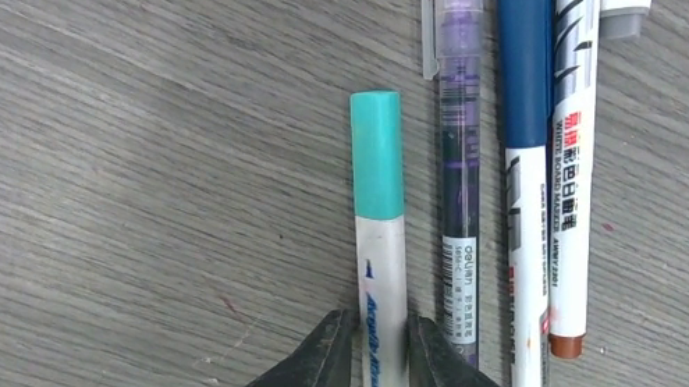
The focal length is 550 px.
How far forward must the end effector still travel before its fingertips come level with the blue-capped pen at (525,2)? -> 0.044 m
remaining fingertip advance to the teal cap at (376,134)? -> 0.022 m
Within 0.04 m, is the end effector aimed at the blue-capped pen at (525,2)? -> no
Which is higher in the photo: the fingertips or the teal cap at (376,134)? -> the teal cap at (376,134)
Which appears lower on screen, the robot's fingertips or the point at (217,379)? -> the point at (217,379)
